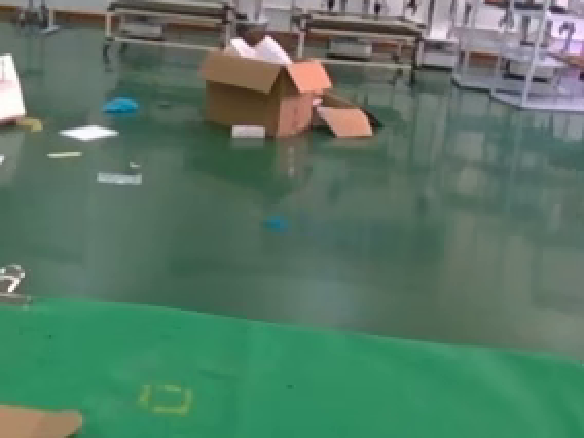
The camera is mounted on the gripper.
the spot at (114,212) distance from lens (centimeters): 311.3
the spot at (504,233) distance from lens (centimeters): 319.8
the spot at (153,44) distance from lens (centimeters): 624.5
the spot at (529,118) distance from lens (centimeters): 494.3
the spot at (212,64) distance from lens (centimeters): 429.8
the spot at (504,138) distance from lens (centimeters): 453.3
